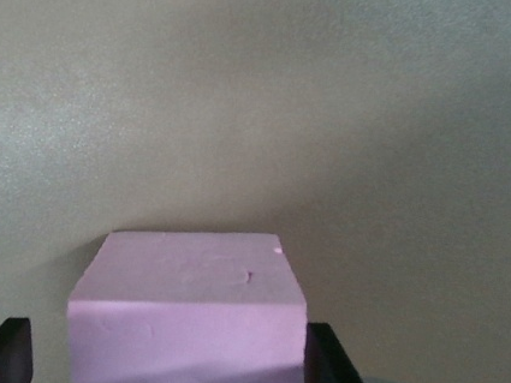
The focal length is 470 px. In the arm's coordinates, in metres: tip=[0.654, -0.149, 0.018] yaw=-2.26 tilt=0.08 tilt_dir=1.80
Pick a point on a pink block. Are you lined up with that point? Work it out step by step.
Pink block: pixel (188, 322)
Where the gripper would land: (169, 346)
Error right in the picture ~ 0.010 m
Error up in the picture ~ 0.027 m
Picture right, in the arm's axes = (cos(yaw), sin(yaw)) = (cos(-2.26), sin(-2.26)) = (-0.636, -0.772)
Picture up, in the arm's axes = (-sin(yaw), cos(yaw)) = (0.772, -0.636)
Move = error right * picture right + error up * picture up = 0.010 * (-0.636, -0.772) + 0.027 * (0.772, -0.636) = (0.014, -0.025) m
Goal = tip + move = (0.654, -0.149) + (0.014, -0.025) = (0.668, -0.174) m
Length of the move = sqrt(0.014**2 + (-0.025)**2) = 0.029 m
Lined up (within 0.02 m)? 0.029 >= 0.02, so no
